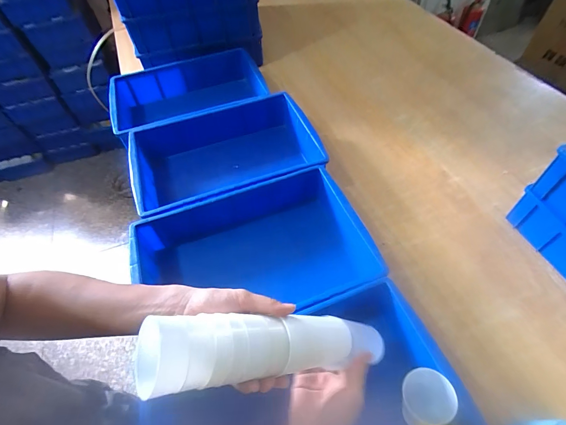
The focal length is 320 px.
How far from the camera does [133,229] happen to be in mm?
575

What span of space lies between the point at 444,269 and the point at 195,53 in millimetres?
876

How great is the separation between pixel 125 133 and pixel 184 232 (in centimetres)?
29.2

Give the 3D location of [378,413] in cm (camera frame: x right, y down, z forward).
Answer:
(14.8, 31.1, 48.9)

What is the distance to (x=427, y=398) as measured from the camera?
40.5cm

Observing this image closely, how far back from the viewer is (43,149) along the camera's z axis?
1.697 metres

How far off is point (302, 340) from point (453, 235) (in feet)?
1.540

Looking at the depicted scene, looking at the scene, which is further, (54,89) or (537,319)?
(54,89)

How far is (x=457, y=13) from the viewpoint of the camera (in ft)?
6.406

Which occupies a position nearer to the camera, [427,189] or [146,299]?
[146,299]

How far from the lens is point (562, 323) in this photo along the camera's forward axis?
1.754ft

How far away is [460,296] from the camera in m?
0.575

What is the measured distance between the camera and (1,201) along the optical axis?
164.9 centimetres

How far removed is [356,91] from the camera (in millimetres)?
897

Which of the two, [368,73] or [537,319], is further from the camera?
[368,73]

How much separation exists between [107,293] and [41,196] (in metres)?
1.745

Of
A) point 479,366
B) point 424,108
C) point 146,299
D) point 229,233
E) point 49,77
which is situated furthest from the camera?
point 49,77

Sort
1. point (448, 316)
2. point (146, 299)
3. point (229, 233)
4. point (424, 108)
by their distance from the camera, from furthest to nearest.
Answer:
point (424, 108) → point (229, 233) → point (448, 316) → point (146, 299)

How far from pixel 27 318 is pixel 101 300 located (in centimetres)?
7.6

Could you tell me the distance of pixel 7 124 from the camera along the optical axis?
5.000 ft

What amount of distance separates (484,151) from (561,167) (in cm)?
26.3

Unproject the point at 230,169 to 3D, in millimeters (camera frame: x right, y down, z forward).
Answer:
(-134, -109, 805)

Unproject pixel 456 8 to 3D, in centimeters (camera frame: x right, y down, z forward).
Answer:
(105.9, -124.2, 192.2)
